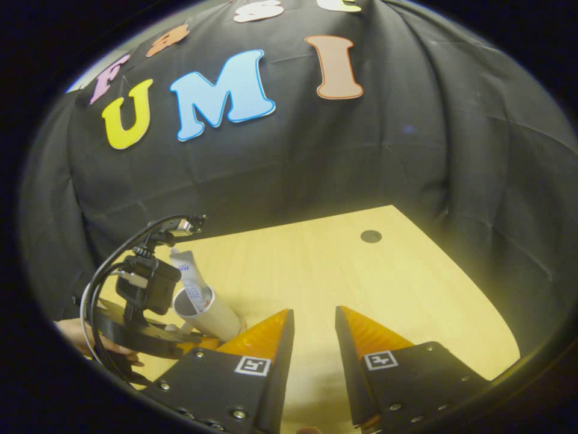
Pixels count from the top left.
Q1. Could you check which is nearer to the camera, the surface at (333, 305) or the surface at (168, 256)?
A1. The surface at (333, 305).

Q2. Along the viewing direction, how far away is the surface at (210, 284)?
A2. 40.8 cm.

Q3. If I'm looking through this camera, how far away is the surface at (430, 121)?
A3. 42.5 cm.

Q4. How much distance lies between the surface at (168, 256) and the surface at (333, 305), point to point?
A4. 54.0 cm.

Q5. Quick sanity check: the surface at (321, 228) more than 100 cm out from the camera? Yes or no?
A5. No.

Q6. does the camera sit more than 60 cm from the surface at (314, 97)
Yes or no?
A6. No.

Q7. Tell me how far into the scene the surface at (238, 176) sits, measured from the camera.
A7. 58.6 cm.

